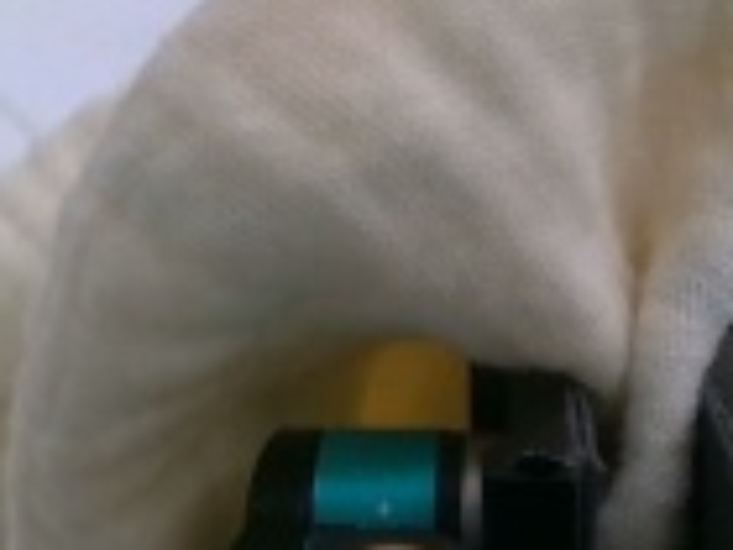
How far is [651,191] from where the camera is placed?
0.10m

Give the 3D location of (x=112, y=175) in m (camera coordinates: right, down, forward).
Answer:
(-0.018, -0.007, 0.086)

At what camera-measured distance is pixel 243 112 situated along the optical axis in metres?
0.08

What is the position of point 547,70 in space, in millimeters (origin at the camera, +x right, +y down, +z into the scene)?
(14, -15, 87)

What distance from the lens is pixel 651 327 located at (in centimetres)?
9.3

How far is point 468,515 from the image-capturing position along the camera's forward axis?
0.08m

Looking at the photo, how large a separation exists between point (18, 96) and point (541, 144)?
0.626 feet

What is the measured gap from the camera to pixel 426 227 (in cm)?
8.5

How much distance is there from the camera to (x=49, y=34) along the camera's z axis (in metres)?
0.27

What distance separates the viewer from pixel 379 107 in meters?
0.08

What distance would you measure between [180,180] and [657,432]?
42mm

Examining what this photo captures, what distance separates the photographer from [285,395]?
97 millimetres

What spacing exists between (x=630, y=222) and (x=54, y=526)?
5.4 cm

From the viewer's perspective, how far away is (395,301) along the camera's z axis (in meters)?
0.09

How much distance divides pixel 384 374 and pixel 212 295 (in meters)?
0.02

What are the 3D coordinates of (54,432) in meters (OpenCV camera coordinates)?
(-0.024, 0.013, 0.093)

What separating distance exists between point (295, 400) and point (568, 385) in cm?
2.3
